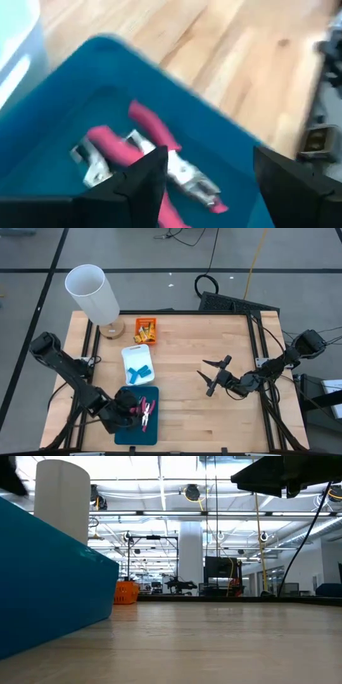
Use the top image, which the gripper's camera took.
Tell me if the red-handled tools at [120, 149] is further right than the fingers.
No.
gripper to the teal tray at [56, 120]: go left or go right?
Left.
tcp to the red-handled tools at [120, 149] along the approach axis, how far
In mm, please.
Around 76 mm.
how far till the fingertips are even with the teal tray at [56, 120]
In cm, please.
Around 9 cm.
